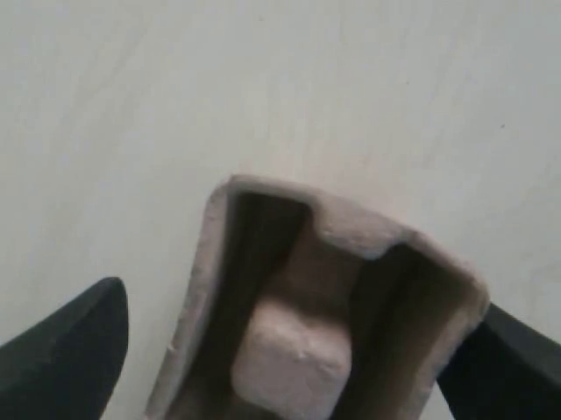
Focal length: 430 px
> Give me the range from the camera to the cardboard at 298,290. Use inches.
roughly 4.7 inches
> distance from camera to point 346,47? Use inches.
roughly 5.3 inches
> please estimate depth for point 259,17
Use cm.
roughly 13.7 centimeters
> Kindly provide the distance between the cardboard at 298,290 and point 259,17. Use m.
roughly 0.085 meters
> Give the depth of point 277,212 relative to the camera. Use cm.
roughly 13.9 centimeters
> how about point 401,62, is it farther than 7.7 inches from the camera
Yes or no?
no
